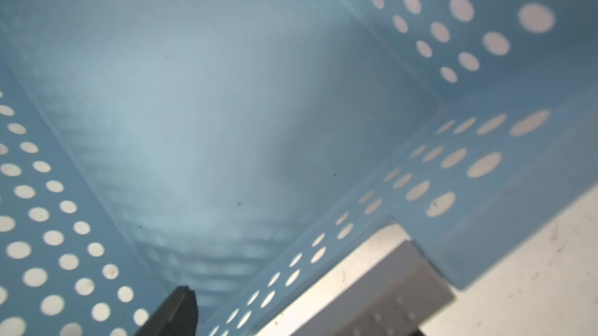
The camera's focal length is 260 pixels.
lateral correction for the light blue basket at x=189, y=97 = Left by 53 millimeters.
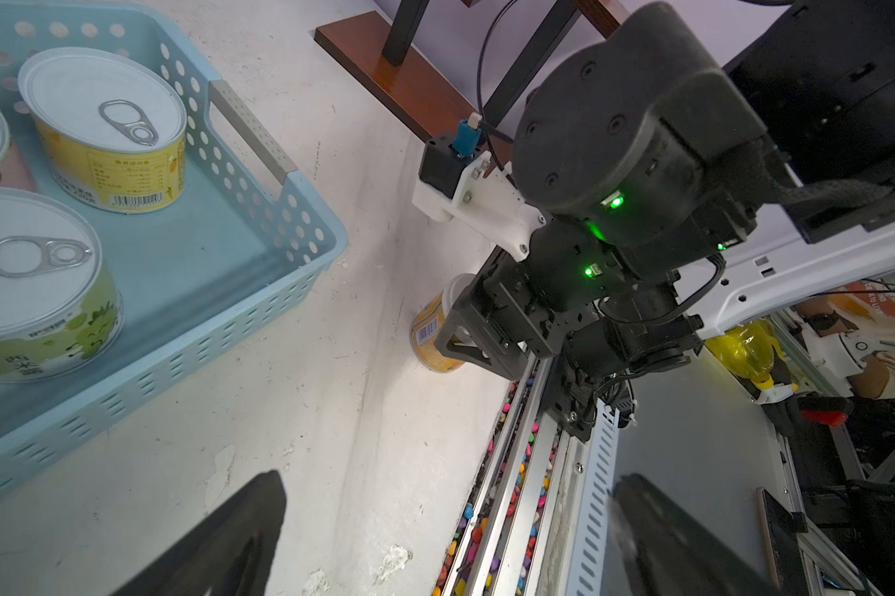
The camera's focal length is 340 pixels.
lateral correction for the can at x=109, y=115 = Left by 213 millimeters.
